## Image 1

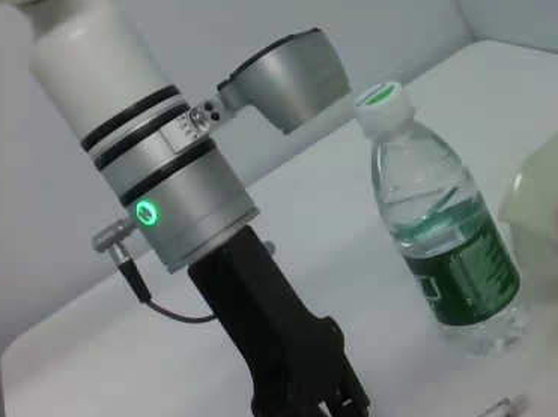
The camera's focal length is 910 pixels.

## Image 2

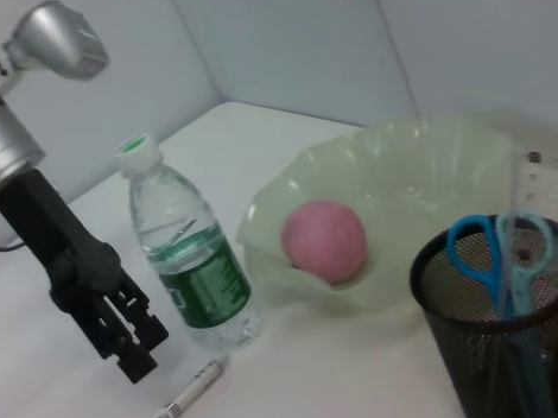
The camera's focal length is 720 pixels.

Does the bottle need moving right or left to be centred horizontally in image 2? Right.
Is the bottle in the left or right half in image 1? Right.
